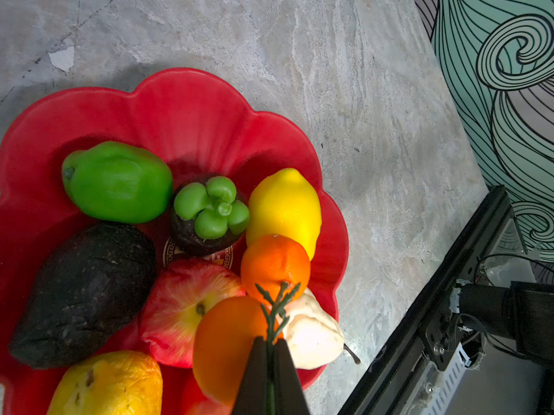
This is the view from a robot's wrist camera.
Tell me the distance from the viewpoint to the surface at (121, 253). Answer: 13.3 cm
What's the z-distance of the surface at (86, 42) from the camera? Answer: 18.5 cm
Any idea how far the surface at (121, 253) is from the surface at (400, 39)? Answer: 49.9 cm
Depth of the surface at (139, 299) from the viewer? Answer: 13.9 cm
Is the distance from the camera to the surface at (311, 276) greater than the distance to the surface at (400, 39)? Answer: no
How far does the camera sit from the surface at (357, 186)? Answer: 31.5 cm
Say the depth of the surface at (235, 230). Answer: 16.5 cm
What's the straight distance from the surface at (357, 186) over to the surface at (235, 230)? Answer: 20.5 cm
